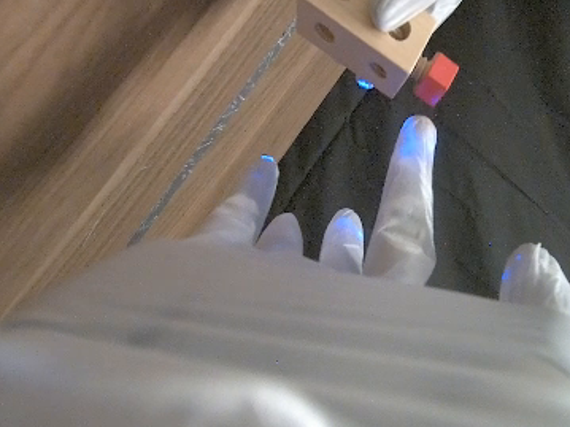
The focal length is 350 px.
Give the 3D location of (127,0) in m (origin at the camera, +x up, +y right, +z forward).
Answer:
(0.101, -0.077, 0.202)

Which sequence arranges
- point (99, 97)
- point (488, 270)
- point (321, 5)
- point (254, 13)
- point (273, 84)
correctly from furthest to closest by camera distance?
point (488, 270) > point (273, 84) > point (254, 13) > point (99, 97) > point (321, 5)

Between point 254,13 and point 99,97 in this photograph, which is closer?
point 99,97

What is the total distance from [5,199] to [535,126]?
733 millimetres

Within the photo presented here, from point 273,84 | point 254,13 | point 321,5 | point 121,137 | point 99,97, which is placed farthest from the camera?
point 273,84

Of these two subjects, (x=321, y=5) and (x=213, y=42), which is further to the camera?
(x=213, y=42)

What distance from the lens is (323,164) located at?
614 millimetres

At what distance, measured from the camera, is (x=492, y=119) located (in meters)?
0.594

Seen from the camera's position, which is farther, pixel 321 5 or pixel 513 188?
pixel 513 188

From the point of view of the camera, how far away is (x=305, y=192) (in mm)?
611

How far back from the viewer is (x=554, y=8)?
60.6 cm

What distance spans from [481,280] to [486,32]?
17.33 inches

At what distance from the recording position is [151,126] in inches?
11.05

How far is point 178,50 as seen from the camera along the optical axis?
0.253 metres

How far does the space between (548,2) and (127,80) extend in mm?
789

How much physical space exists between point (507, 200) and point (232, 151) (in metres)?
0.488

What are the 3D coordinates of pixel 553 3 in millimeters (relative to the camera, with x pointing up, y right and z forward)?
(393, 537, 607)

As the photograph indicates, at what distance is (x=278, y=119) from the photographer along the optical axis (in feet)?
1.632

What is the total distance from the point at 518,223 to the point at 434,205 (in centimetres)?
16.4

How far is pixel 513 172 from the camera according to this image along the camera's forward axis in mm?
582

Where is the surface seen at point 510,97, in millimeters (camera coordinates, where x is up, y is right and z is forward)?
(206, 429, 595)

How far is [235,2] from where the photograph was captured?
27.1 centimetres

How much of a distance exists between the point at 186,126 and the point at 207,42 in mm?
71
